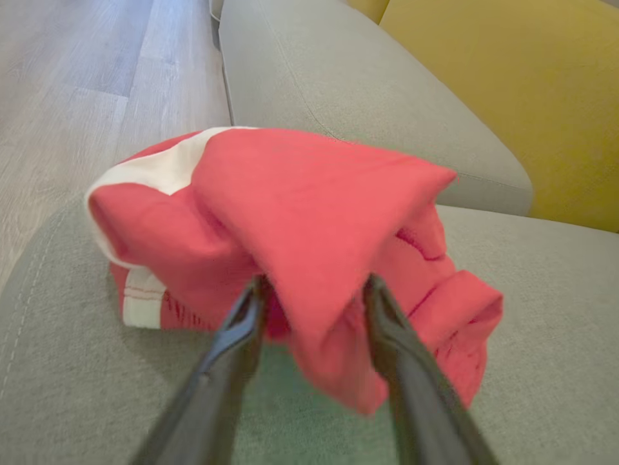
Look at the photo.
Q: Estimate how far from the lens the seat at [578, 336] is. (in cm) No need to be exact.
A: Around 28 cm.
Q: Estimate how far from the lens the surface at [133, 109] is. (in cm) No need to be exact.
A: Around 92 cm.
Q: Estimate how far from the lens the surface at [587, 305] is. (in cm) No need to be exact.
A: Around 33 cm.
